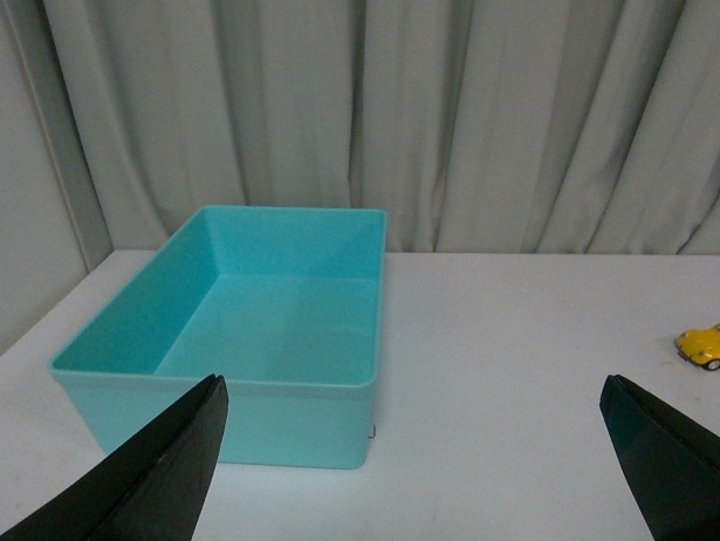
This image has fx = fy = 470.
Depth-wise, the surface at (556,358) or the surface at (612,212): which comes first?
[A] the surface at (612,212) [B] the surface at (556,358)
[B]
depth from camera for the surface at (194,396)
[A] 47 mm [B] 25 mm [C] 13 mm [D] 89 mm
[D]
Could you estimate how far the surface at (14,89) is from the camera?
[A] 1099 mm [B] 518 mm [C] 244 mm [D] 115 mm
[B]
